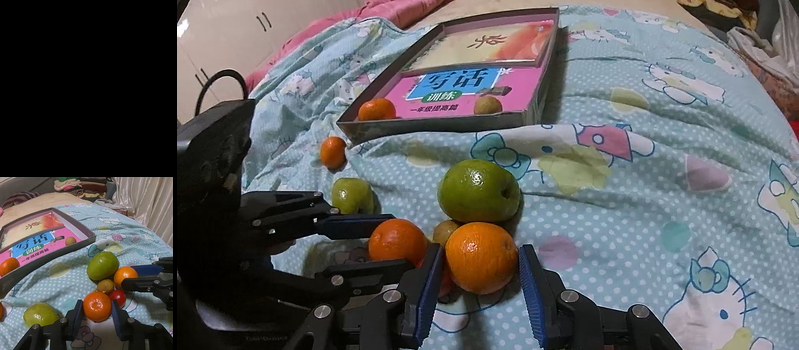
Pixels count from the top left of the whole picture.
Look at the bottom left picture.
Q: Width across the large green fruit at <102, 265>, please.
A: ~52 mm
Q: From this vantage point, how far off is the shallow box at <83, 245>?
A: ~154 mm
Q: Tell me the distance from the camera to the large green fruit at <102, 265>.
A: ~133 mm
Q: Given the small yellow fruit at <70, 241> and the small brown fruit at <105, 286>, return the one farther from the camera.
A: the small yellow fruit
